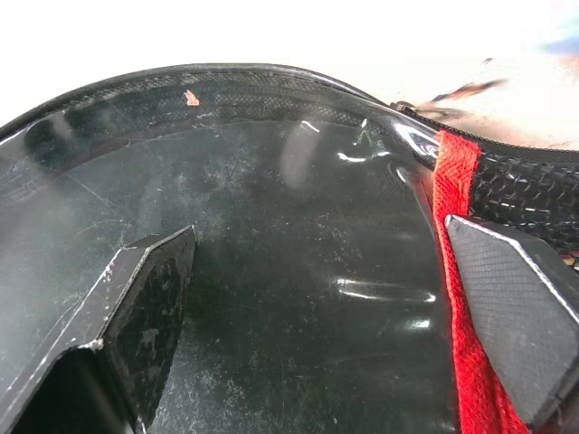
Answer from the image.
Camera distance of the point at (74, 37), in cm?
14.1cm

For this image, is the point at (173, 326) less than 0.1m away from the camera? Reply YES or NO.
YES

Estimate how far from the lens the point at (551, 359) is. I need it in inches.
2.4in

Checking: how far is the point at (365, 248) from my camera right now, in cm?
10.4cm

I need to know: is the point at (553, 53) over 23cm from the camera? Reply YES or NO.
NO

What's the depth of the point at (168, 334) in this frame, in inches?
3.1in

